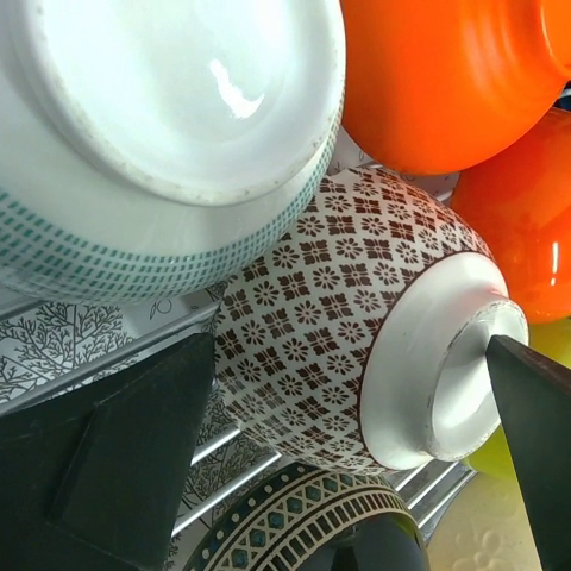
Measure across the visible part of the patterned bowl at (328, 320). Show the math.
Actual span ≈ 9.5 cm
Edges: (273, 449), (476, 233)
Apparent span = sqrt((476 - 273)^2 + (449 - 233)^2) = 296 px
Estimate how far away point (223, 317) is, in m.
0.141
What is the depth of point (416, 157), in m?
0.156
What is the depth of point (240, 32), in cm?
7.0
